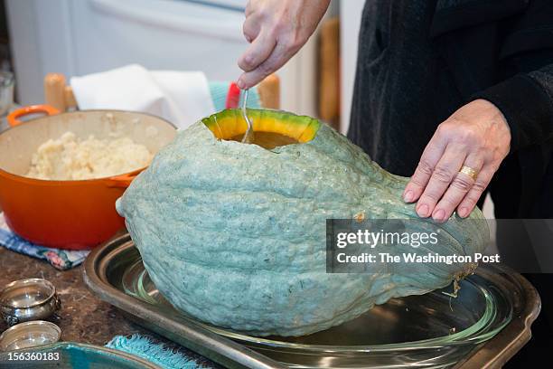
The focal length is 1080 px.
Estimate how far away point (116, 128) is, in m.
1.618
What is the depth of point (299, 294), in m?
1.202
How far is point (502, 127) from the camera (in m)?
1.268
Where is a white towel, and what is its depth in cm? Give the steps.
Position in the image: (146, 93)
Endpoints: (72, 86), (211, 100)
Span in pixels = √((211 - 72)² + (100 - 86)²) = 140 px
Physical span ≈ 24.0 cm
Depth = focal length × physical span / span in pixels = 1080 × 24.0 / 140 = 185.1 cm
